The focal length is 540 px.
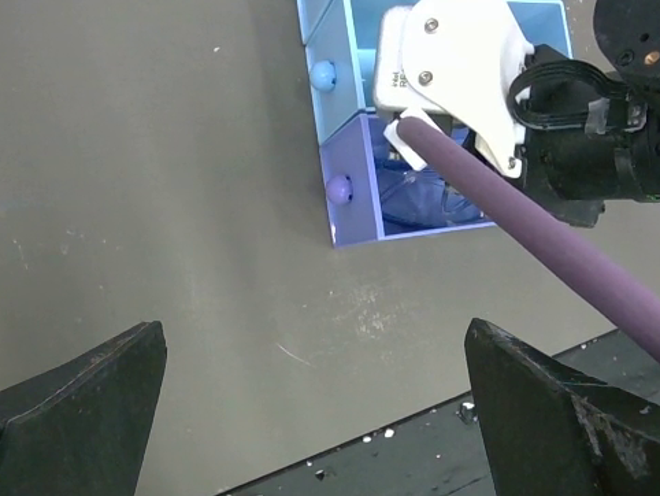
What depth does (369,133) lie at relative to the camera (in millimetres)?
312

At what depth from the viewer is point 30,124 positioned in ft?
1.054

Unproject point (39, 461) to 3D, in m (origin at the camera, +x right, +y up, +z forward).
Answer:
(-0.046, -0.033, 0.081)

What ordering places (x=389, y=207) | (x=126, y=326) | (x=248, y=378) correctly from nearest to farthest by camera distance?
(x=126, y=326) → (x=248, y=378) → (x=389, y=207)

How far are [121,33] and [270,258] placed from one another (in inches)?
6.92

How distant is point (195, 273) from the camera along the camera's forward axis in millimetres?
345

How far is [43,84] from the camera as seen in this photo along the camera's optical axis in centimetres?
32.6

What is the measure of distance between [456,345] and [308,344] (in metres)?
0.117

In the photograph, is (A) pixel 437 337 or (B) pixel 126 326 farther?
(A) pixel 437 337

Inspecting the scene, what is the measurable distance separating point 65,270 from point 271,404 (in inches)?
6.17

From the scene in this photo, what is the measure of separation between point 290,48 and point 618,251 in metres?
0.323

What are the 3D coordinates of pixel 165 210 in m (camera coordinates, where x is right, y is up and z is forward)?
(-0.107, 0.024, 0.343)

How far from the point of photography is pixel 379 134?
340 mm

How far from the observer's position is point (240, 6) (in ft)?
1.233

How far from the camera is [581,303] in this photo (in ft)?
1.471

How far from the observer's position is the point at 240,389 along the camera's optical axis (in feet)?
1.138

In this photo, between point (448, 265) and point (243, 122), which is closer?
point (243, 122)
